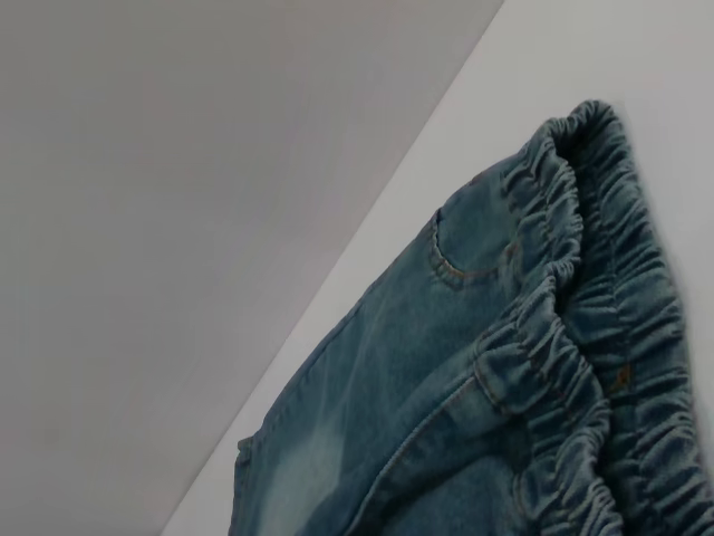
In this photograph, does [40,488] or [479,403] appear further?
[40,488]

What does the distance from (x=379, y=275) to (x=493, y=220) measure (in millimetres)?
168

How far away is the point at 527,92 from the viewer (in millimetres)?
369

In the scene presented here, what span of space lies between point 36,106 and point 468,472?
405mm

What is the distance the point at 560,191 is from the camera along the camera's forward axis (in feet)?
0.90

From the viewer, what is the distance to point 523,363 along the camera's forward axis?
249mm

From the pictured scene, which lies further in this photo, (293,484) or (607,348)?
(293,484)

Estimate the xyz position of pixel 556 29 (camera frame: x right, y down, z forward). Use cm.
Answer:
(10.2, -12.6, 36.2)

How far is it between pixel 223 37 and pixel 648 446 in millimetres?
372

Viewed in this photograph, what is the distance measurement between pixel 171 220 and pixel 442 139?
0.799 feet

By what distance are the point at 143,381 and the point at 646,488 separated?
0.61 meters

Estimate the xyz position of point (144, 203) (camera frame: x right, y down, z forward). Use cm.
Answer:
(-17.9, -5.2, 55.4)

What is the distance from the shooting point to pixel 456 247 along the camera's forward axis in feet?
1.17

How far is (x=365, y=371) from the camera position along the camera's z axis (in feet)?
1.34

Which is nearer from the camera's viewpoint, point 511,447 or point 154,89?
point 511,447

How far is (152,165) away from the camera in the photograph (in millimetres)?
528

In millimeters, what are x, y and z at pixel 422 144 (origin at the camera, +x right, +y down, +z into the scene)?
(43, -90, 494)

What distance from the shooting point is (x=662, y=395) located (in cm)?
20.9

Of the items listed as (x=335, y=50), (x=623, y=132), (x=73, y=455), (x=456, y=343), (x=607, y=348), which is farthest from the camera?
(x=73, y=455)

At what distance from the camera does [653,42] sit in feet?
0.92

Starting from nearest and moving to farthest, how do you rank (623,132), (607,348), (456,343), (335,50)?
1. (607,348)
2. (623,132)
3. (456,343)
4. (335,50)

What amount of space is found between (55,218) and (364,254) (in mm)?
259

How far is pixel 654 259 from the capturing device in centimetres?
23.3
